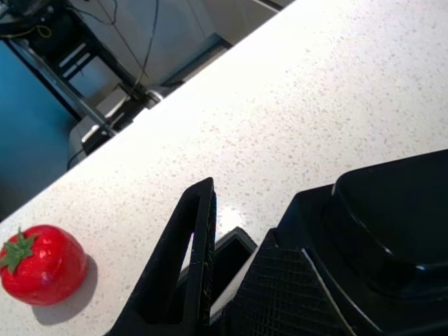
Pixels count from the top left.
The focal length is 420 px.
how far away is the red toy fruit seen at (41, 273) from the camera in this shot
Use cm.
Looks like 38.2 cm.
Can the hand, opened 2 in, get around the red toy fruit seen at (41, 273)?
no
